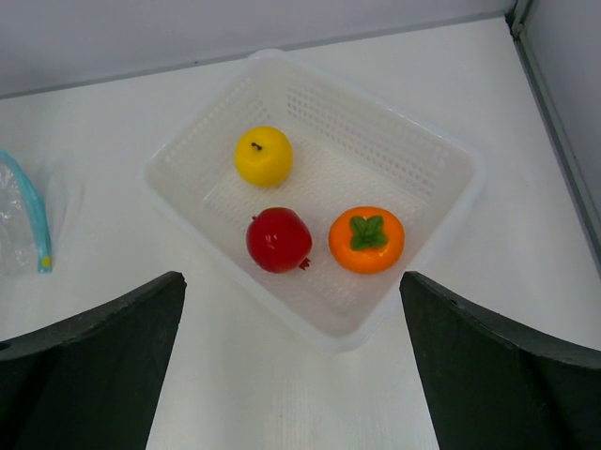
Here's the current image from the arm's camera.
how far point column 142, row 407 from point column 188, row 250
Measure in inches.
16.5 in.
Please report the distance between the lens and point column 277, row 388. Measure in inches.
16.6 in.
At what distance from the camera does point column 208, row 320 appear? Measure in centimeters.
46.8 cm.
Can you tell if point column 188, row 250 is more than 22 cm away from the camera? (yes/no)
Yes.
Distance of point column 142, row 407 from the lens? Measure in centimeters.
11.0 cm.
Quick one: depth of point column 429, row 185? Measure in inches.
17.9 in.
